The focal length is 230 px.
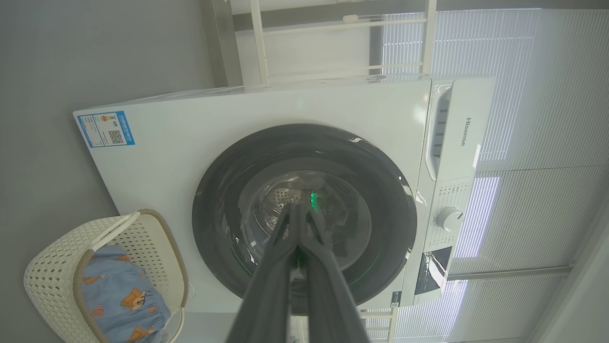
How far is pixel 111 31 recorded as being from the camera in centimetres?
59.1

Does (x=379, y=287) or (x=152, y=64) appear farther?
(x=152, y=64)

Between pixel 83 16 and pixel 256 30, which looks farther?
pixel 256 30

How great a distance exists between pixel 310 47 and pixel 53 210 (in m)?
1.200

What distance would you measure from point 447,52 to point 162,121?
1.402 metres

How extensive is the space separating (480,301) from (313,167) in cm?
232.7

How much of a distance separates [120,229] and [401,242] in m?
0.550

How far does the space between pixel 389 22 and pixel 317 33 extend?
14.06 inches

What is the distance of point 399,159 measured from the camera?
0.463 metres

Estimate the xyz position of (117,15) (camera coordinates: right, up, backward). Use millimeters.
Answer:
(-512, 458, -611)

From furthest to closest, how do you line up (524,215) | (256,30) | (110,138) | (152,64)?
(524,215) → (256,30) → (152,64) → (110,138)

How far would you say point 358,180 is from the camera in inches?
17.80

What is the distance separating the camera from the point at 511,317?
6.532 ft

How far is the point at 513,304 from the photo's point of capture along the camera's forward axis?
76.20 inches

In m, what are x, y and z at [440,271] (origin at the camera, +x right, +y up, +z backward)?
(0.347, -0.226, -0.593)

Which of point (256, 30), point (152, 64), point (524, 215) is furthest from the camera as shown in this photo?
point (524, 215)

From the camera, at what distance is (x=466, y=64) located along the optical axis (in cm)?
122.7

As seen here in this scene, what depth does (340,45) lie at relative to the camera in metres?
1.203

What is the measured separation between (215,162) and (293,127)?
161 mm

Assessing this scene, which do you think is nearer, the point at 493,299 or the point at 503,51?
the point at 503,51

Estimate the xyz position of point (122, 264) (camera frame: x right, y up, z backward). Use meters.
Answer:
(-0.379, -0.169, -0.475)

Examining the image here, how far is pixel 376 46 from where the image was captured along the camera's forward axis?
1203 millimetres

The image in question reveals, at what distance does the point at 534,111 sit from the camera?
1.275 m
